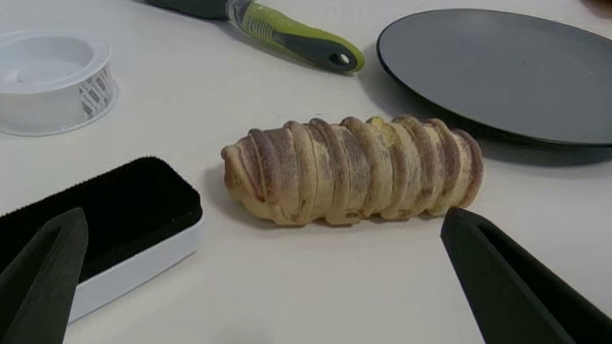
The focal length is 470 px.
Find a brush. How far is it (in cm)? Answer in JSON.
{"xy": [246, 19], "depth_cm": 42.5}
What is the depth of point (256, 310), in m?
0.229
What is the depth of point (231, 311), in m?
0.228
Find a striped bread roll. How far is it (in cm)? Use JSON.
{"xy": [353, 169], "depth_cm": 24.8}
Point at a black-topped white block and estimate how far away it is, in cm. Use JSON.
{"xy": [126, 210], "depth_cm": 22.7}
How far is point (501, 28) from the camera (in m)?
0.440
